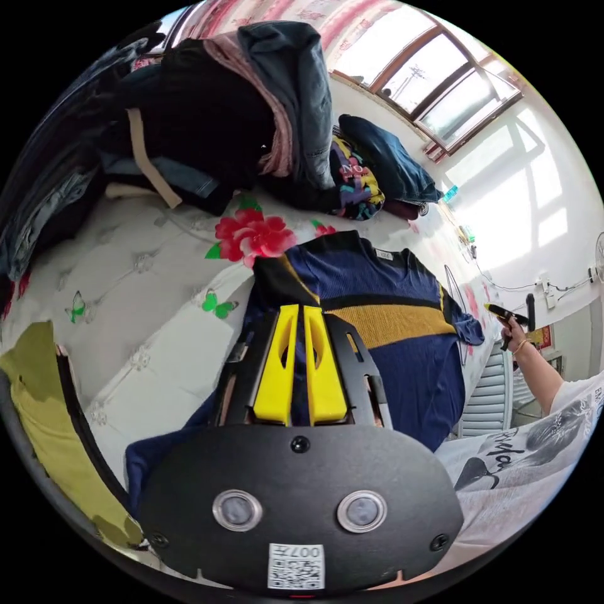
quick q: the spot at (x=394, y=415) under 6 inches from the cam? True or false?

False.

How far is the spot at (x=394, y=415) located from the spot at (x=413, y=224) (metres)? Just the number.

0.72

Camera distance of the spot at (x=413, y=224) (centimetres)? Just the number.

62

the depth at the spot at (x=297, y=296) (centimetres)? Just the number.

26

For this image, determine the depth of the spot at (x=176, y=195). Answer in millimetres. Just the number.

219

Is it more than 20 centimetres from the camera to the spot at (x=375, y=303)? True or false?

True.

